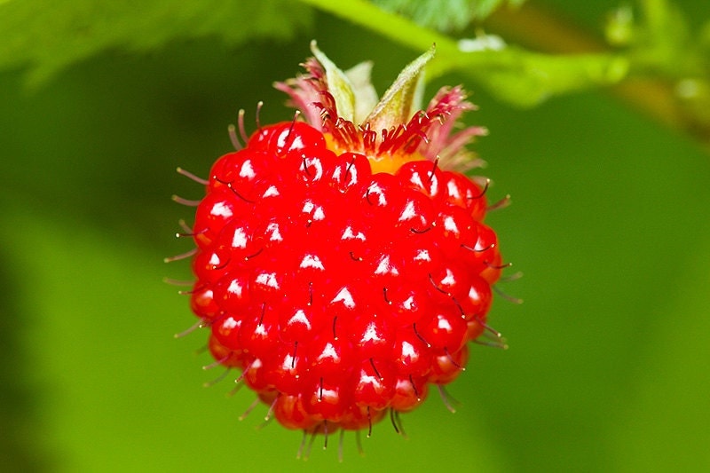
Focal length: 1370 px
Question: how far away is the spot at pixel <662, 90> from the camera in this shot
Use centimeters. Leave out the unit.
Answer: 11

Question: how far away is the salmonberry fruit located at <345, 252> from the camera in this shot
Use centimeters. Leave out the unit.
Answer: 8

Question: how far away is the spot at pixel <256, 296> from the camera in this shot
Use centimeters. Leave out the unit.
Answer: 8

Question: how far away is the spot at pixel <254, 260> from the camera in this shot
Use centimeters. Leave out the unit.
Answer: 8

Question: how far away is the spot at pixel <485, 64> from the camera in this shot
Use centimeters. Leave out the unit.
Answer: 10

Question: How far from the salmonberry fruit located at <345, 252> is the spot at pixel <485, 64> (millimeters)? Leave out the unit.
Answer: 23

